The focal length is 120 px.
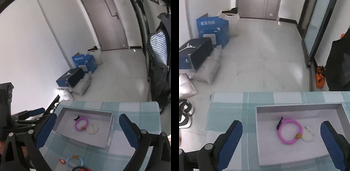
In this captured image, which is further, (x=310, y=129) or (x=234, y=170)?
(x=310, y=129)

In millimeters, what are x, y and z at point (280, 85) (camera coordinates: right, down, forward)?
(121, 0, 900)

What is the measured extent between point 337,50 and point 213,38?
43.91 inches

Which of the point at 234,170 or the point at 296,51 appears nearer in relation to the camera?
the point at 234,170

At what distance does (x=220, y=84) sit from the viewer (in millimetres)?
850

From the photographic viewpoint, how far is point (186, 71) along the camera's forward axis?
728 mm

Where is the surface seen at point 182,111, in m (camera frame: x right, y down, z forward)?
(-0.504, 0.142, 0.564)

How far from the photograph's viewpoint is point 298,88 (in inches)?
35.23

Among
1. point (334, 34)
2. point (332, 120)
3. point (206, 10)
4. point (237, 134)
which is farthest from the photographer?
point (206, 10)

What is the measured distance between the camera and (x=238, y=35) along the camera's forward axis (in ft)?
4.69

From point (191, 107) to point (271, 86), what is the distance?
1.963 ft

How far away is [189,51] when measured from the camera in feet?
2.28

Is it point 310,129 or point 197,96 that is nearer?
point 310,129

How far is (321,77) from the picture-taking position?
0.85m

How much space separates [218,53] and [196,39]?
0.868ft

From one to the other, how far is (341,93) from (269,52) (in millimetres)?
990

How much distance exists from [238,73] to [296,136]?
81.9cm

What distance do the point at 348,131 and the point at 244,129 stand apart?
212 millimetres

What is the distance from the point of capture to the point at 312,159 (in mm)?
185

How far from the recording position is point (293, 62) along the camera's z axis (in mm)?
1124

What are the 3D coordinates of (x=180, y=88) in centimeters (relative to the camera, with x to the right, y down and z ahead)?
(-62.6, 0.7, 69.9)

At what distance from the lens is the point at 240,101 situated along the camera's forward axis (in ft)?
0.87

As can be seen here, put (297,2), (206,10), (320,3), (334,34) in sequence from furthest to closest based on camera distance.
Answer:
(297,2) → (206,10) → (320,3) → (334,34)
